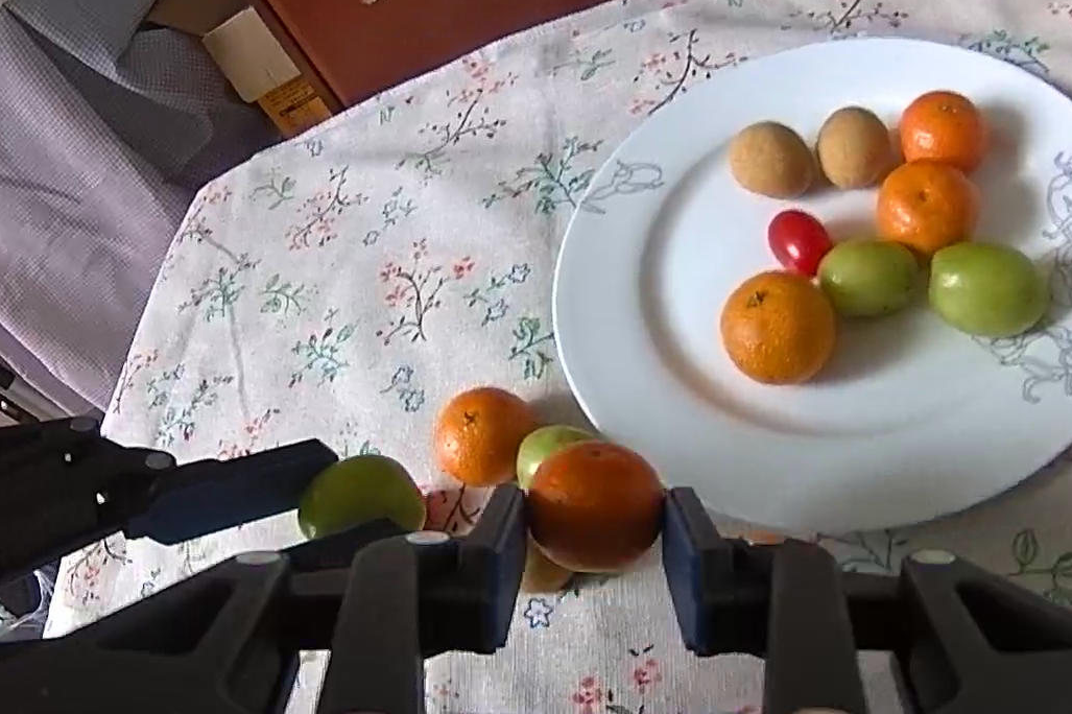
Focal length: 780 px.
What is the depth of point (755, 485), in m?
0.201
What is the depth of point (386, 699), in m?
0.062
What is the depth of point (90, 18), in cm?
48.0
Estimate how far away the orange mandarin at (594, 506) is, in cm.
14.9
